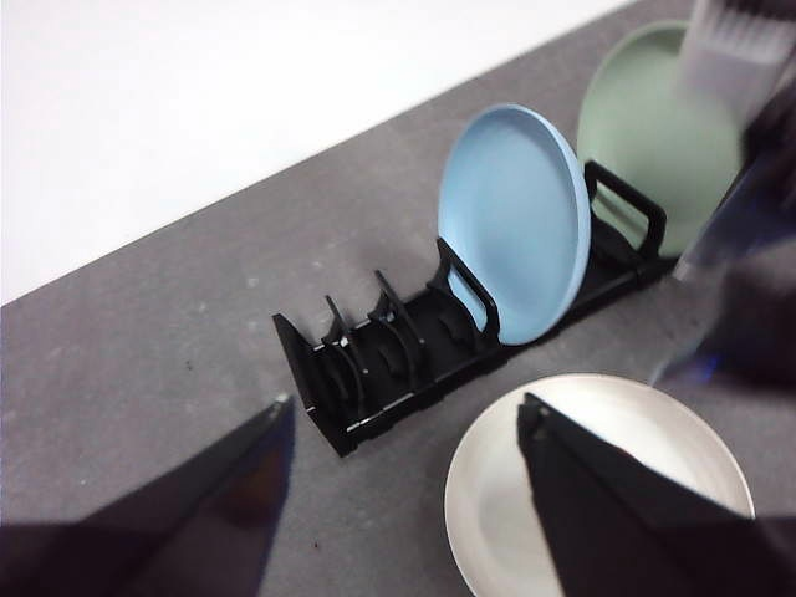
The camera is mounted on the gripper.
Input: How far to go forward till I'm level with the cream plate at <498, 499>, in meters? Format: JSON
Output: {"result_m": 0.237}
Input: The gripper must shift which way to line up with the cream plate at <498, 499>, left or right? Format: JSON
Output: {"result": "right"}
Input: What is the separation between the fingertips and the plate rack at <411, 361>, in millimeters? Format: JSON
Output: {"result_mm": 377}
